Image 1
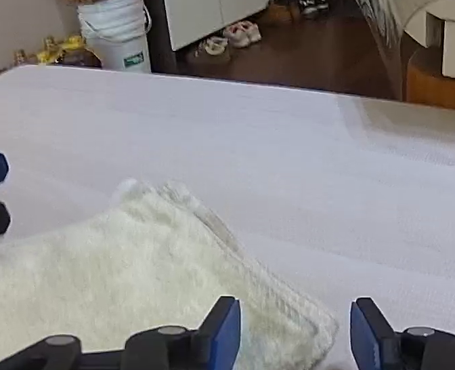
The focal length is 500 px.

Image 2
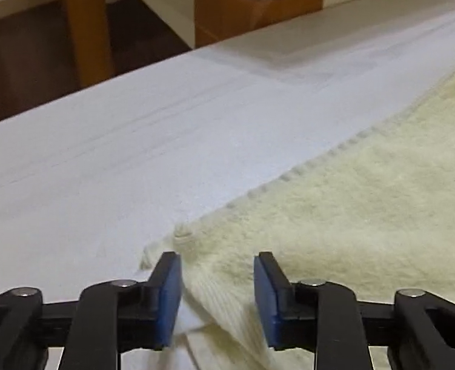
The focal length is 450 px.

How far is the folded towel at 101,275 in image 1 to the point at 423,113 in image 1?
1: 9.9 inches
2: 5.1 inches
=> 1
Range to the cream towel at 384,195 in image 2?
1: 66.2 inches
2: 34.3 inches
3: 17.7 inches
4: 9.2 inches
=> 4
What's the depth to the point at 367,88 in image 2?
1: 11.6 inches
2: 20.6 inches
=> 1
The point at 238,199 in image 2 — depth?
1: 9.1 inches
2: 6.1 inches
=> 1
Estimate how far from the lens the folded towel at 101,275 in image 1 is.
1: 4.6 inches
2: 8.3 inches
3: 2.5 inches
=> 2
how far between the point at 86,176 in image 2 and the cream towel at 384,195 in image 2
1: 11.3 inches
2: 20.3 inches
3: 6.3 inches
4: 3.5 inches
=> 3
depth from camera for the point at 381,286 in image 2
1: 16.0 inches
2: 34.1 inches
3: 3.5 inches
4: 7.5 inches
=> 4
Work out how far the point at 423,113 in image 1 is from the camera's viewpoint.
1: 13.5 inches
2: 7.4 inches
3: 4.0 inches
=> 1
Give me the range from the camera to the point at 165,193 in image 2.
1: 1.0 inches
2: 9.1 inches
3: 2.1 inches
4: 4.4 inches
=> 2
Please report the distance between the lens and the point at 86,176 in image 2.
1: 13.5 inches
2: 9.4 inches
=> 2
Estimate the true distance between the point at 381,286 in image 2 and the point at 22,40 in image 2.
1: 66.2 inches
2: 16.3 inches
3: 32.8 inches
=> 1
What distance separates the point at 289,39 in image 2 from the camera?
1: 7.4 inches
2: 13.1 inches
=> 2
